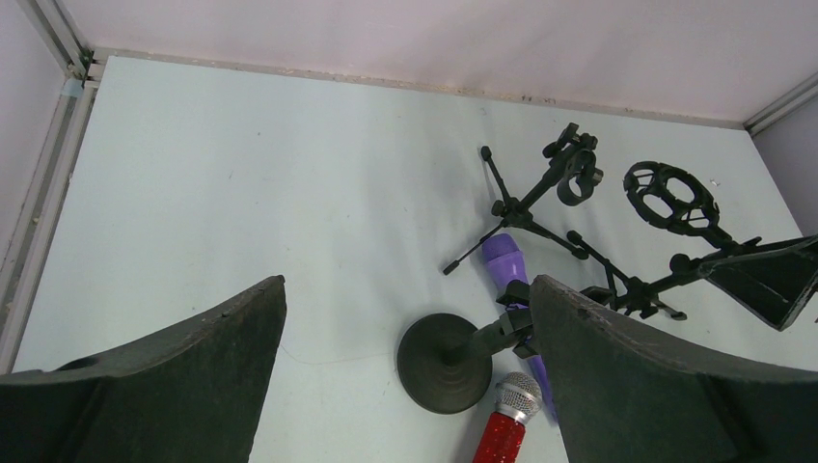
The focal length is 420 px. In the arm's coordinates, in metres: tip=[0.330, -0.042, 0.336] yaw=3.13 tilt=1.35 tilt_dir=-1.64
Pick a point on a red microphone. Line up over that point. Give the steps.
Red microphone: at (518, 395)
Where the gripper would land: (340, 390)
Gap right in the picture ≈ 0.181 m
Gap up in the picture ≈ -0.008 m
Picture right, in the arm's axes = (cos(yaw), sin(yaw)) = (cos(3.13), sin(3.13)) = (-1.000, 0.012)
Picture up, in the arm's axes = (-sin(yaw), cos(yaw)) = (-0.012, -1.000)
Move = gap right × picture right + gap up × picture up = 0.181 × (-1.000, 0.012) + (-0.008) × (-0.012, -1.000) = (-0.181, 0.010) m
Goal = tip + move = (0.330, -0.042) + (-0.181, 0.010) = (0.149, -0.032) m
Distance to move = √((-0.181)² + 0.010²) = 0.181 m
Lined up before moving (within 0.02 m)? 0.181 ≥ 0.02, so no
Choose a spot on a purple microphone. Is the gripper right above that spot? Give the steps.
Purple microphone: at (504, 259)
Where the gripper would land: (340, 390)
Gap right in the picture ≈ 0.182 m
Gap up in the picture ≈ 0.147 m
Picture right, in the arm's axes = (cos(yaw), sin(yaw)) = (cos(3.13), sin(3.13)) = (-1.000, 0.012)
Picture up, in the arm's axes = (-sin(yaw), cos(yaw)) = (-0.012, -1.000)
Move = gap right × picture right + gap up × picture up = 0.182 × (-1.000, 0.012) + 0.147 × (-0.012, -1.000) = (-0.184, -0.145) m
Goal = tip + move = (0.330, -0.042) + (-0.184, -0.145) = (0.146, -0.187) m
Distance to move = √((-0.184)² + (-0.145)²) = 0.234 m
Lined up (within 0.02 m)? 0.234 ≥ 0.02, so no
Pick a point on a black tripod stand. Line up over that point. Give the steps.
Black tripod stand: at (572, 164)
Where the gripper would land: (340, 390)
Gap right in the picture ≈ 0.196 m
Gap up in the picture ≈ 0.189 m
Picture right, in the arm's axes = (cos(yaw), sin(yaw)) = (cos(3.13), sin(3.13)) = (-1.000, 0.012)
Picture up, in the arm's axes = (-sin(yaw), cos(yaw)) = (-0.012, -1.000)
Move = gap right × picture right + gap up × picture up = 0.196 × (-1.000, 0.012) + 0.189 × (-0.012, -1.000) = (-0.198, -0.187) m
Goal = tip + move = (0.330, -0.042) + (-0.198, -0.187) = (0.132, -0.229) m
Distance to move = √((-0.198)² + (-0.187)²) = 0.272 m
Lined up before moving (within 0.02 m)? 0.272 ≥ 0.02, so no
